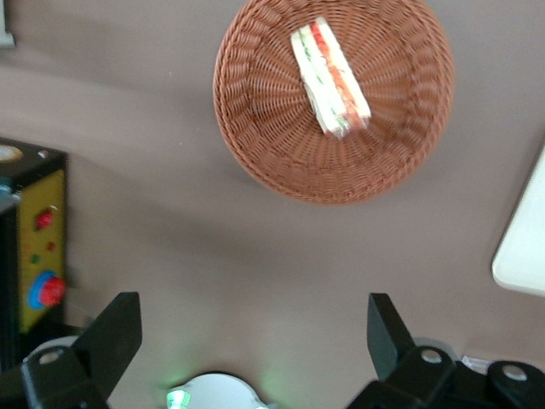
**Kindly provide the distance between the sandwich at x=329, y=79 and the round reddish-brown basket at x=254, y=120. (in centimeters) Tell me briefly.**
distance from the sandwich at x=329, y=79 to the round reddish-brown basket at x=254, y=120 is roughly 14.3 cm

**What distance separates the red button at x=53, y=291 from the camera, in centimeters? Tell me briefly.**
Relative to the camera, the red button at x=53, y=291 sits at a depth of 58.9 cm.

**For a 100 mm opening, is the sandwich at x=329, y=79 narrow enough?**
Yes.

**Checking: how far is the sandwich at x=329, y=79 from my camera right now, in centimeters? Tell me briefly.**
The depth of the sandwich at x=329, y=79 is 43.1 cm.

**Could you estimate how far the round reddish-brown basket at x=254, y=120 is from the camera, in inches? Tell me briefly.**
The round reddish-brown basket at x=254, y=120 is at a depth of 21.1 in.

